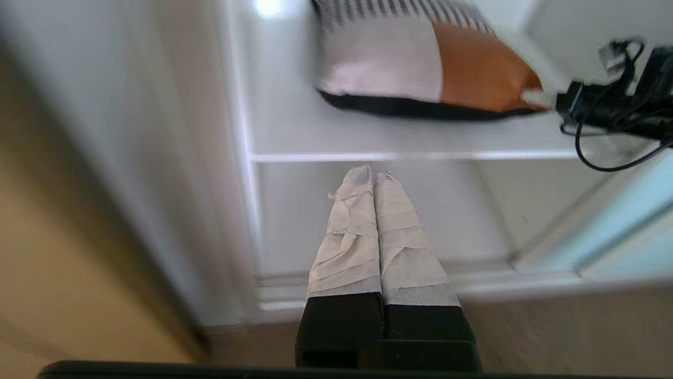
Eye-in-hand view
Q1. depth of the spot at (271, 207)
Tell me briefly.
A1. Depth: 979 mm.

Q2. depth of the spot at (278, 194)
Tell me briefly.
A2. Depth: 1004 mm.

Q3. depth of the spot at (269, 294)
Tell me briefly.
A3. Depth: 851 mm.

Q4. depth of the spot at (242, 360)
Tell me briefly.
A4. Depth: 786 mm.

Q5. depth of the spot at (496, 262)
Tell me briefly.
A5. Depth: 970 mm.

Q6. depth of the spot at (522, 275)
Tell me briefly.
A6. Depth: 950 mm.

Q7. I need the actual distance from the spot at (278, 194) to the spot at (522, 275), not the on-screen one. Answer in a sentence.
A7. The distance is about 727 mm.

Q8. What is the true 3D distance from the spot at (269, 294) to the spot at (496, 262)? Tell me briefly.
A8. Just about 635 mm.

